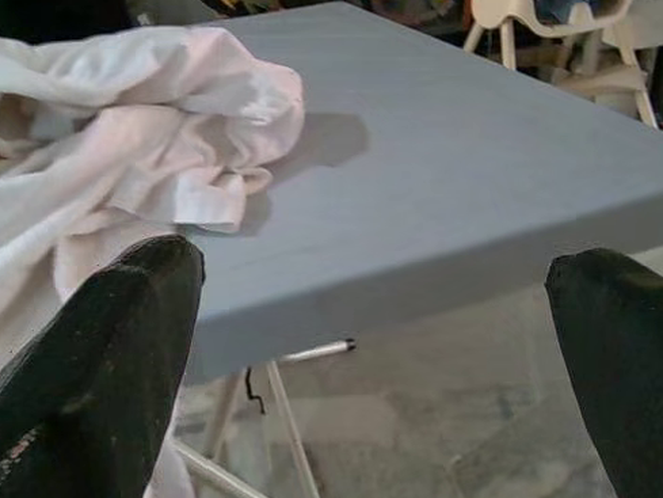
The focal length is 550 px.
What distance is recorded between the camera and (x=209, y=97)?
1.216 ft

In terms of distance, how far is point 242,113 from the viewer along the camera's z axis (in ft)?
1.217

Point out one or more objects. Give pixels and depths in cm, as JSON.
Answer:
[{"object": "white shirt", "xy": [87, 109], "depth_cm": 32.6}]

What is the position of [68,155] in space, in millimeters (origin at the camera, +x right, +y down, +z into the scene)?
(-148, -53, 304)

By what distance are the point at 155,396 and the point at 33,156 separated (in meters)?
0.279

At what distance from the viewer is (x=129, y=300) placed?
72 millimetres

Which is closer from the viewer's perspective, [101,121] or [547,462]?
[101,121]

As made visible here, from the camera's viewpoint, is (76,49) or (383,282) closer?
(383,282)

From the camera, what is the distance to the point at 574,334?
95 millimetres

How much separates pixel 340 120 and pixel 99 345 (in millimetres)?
422

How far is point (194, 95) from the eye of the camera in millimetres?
368

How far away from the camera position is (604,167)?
0.349 metres

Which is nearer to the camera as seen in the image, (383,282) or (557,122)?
(383,282)

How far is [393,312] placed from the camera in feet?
0.994

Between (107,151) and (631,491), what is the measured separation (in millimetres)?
309

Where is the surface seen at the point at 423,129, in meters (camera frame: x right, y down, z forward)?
(0.072, -0.094, 0.431)

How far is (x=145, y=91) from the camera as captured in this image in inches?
13.70

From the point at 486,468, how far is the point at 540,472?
0.292ft
